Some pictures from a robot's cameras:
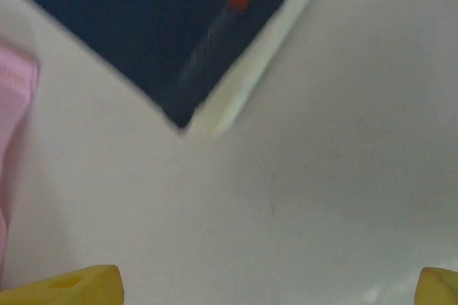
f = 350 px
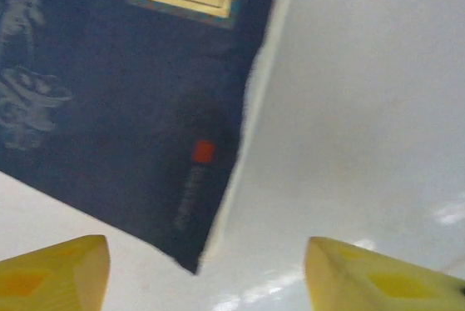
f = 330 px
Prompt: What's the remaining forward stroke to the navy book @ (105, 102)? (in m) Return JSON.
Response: {"value_m": 0.040}

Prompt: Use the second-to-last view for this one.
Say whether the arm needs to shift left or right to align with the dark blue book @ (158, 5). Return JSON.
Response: {"value": "left"}

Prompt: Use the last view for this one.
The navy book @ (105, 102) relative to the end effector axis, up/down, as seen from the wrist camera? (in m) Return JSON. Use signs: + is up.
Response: {"up_m": 0.030}

